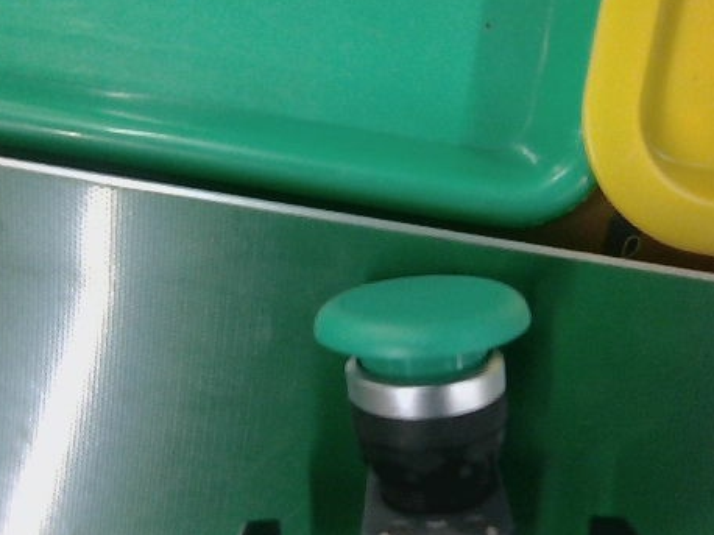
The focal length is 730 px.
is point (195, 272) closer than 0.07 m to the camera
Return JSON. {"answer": false}
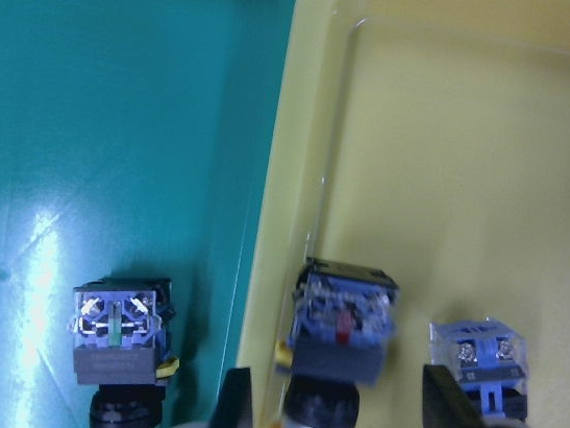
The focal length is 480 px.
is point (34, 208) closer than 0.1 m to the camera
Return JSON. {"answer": false}
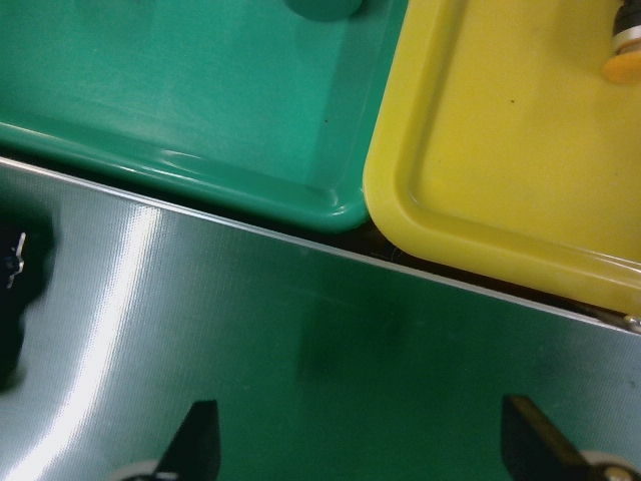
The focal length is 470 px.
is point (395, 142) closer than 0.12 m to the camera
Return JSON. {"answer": false}
